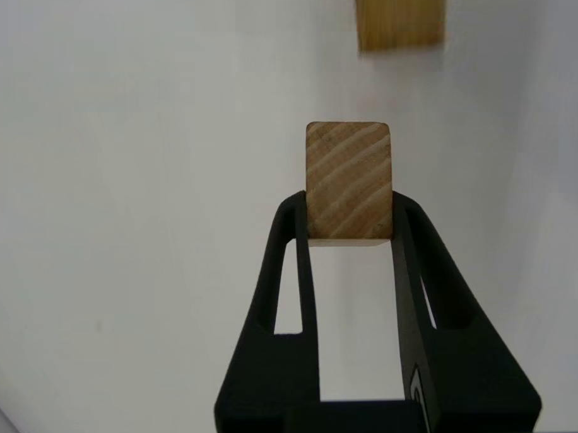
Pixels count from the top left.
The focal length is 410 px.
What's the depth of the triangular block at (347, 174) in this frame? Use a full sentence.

The triangular block at (347, 174) sits 0.119 metres from the camera.

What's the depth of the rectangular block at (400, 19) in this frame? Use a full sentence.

The rectangular block at (400, 19) sits 0.131 metres from the camera.

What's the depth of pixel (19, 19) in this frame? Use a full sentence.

Pixel (19, 19) sits 0.206 metres from the camera.

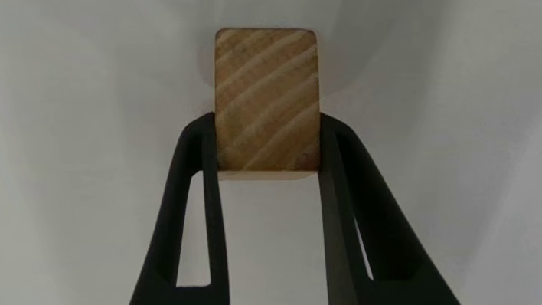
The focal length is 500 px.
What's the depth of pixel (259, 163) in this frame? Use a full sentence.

Pixel (259, 163) sits 0.118 metres from the camera.

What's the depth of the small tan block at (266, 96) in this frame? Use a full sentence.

The small tan block at (266, 96) sits 0.115 metres from the camera.

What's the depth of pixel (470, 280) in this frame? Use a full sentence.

Pixel (470, 280) sits 0.181 metres from the camera.

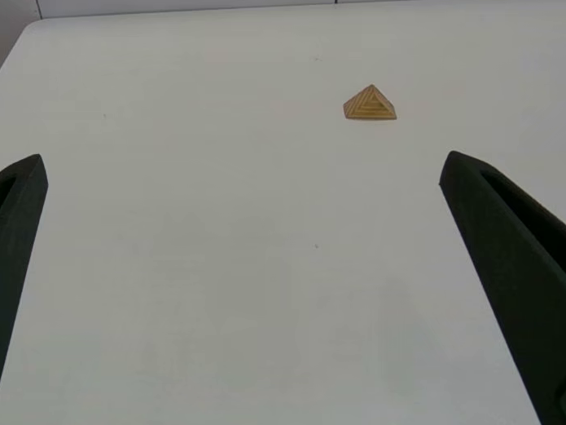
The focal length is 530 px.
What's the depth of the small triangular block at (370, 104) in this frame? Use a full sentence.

The small triangular block at (370, 104) sits 0.507 metres from the camera.

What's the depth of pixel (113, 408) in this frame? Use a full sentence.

Pixel (113, 408) sits 0.292 metres from the camera.

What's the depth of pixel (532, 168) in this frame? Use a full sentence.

Pixel (532, 168) sits 0.467 metres from the camera.

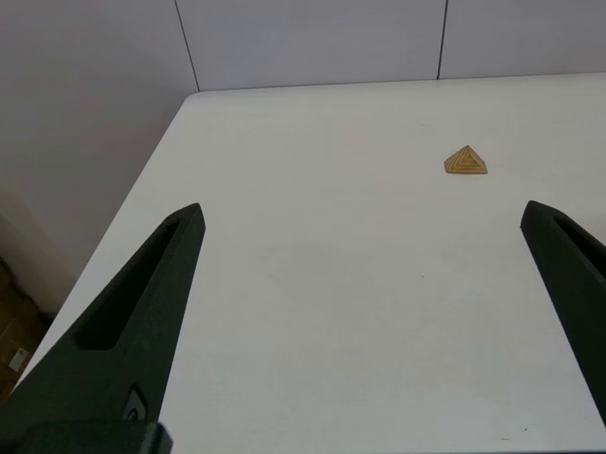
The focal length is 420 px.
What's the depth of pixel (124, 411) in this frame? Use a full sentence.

Pixel (124, 411) sits 0.070 metres from the camera.

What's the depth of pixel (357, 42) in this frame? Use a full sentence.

Pixel (357, 42) sits 0.654 metres from the camera.

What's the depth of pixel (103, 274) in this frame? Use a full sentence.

Pixel (103, 274) sits 0.408 metres from the camera.

